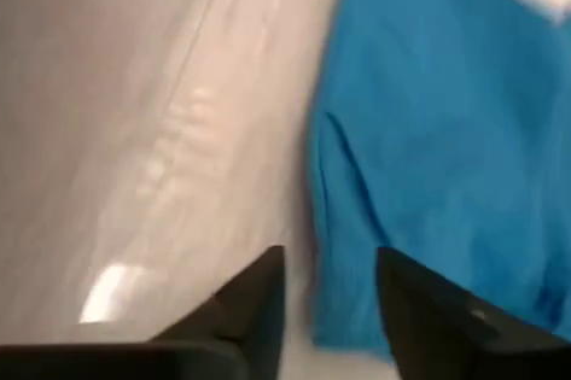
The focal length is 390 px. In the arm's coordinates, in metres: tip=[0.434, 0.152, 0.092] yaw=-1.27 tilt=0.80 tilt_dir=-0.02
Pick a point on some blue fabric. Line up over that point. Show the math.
Blue fabric: at (493, 164)
Going straight down, the gripper lands at: (258, 307)
Error right in the picture ~ 0.145 m
Error up in the picture ~ 0.091 m
Picture right, in the arm's axes = (cos(yaw), sin(yaw)) = (cos(-1.27), sin(-1.27)) = (0.296, -0.955)
Picture up, in the arm's axes = (-sin(yaw), cos(yaw)) = (0.955, 0.296)
Move = error right * picture right + error up * picture up = 0.145 * (0.296, -0.955) + 0.091 * (0.955, 0.296) = (0.130, -0.112) m
New position = tip + move = (0.434, 0.152) + (0.130, -0.112) = (0.564, 0.040) m
Distance to move = sqrt(0.130**2 + (-0.112)**2) = 0.172 m
Lined up before the move (within 0.02 m)? 0.172 >= 0.02, so no
